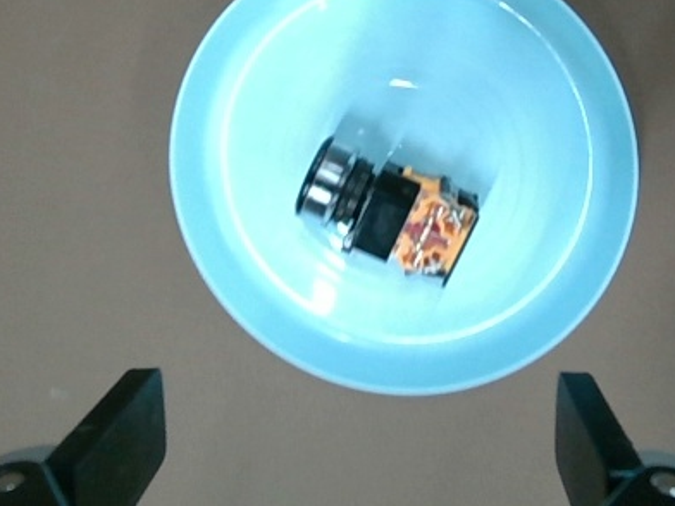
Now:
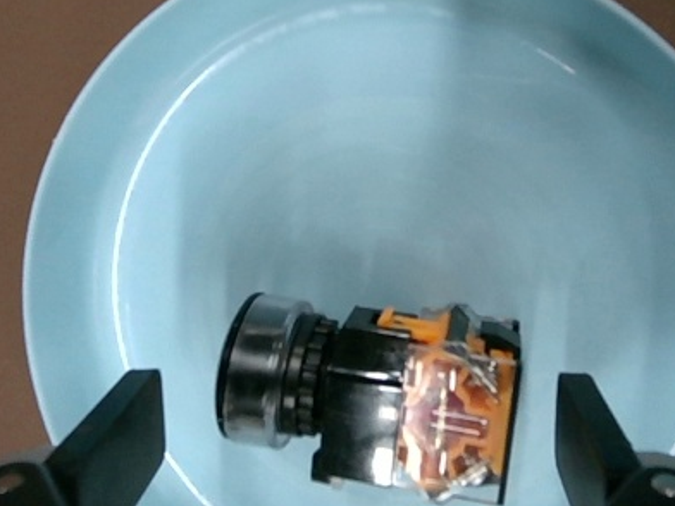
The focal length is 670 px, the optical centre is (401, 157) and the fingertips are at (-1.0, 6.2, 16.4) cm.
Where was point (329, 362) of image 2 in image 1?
[368, 188]
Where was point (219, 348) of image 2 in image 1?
[307, 165]
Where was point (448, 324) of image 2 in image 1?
[439, 185]
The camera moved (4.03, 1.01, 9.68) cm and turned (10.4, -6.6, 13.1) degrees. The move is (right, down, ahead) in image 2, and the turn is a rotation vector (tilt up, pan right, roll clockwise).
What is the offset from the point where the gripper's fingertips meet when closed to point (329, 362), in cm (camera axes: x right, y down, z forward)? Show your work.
Same point in image 1: (368, 188)
Lens distortion: small
Corrected for the turn = (368, 188) rotated by (-10.4, 6.6, -13.1) degrees = (467, 309)
Shift in x = 467 − 329 = 138 px
Pixels from centre = 467 − 401 = 66 px
Depth = (focal length × move right − pixels from centre × move ahead) ÷ shift = (670 × 4.03 − 66 × 9.68) ÷ 138 = (2700.1 − 638.88) ÷ 138 = 2061.22 ÷ 138 = 14.9 cm
Right of the camera = (x − centre x) × depth ÷ focal length = (329 − 401) × 14.9 ÷ 670 = -1.6 cm
Down from the camera = (y − centre y) × depth ÷ focal length = (362 − 157) × 14.9 ÷ 670 = 4.6 cm
From the fingertips = (right, down, depth) − fingertips = (-1.6, 4.6, 14.9) − (-1.0, 6.2, 16.4) = (-0.6, -1.6, -1.5) cm
Is that point where the fingertips would close? maybe
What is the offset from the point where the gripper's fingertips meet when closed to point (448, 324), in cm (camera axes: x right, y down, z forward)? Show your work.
Same point in image 1: (439, 185)
Lens distortion: small
Corrected for the turn = (439, 185) rotated by (-10.4, 6.6, -13.1) degrees = (538, 291)
Shift in x = 538 − 448 = 90 px
Pixels from centre = 538 − 401 = 137 px
Depth = (focal length × move right − pixels from centre × move ahead) ÷ shift = (670 × 4.03 − 137 × 9.68) ÷ 90 = (2700.1 − 1326.16) ÷ 90 = 1373.94 ÷ 90 = 15.3 cm
Right of the camera = (x − centre x) × depth ÷ focal length = (448 − 401) × 15.3 ÷ 670 = 1.1 cm
Down from the camera = (y − centre y) × depth ÷ focal length = (324 − 157) × 15.3 ÷ 670 = 3.8 cm
From the fingertips = (right, down, depth) − fingertips = (1.1, 3.8, 15.3) − (-1.0, 6.2, 16.4) = (2.1, -2.4, -1.1) cm
Is that point where the fingertips would close? no
